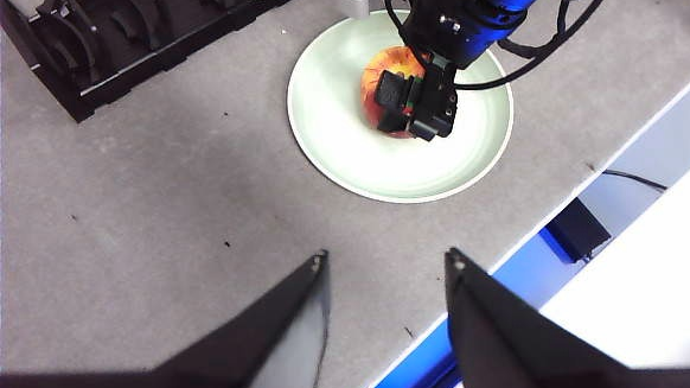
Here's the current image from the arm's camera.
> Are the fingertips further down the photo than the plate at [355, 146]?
yes
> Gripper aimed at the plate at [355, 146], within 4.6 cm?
no
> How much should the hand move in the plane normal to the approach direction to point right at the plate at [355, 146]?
3.0 cm to the left, then 8.4 cm down
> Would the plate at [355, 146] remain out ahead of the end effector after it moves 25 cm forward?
yes
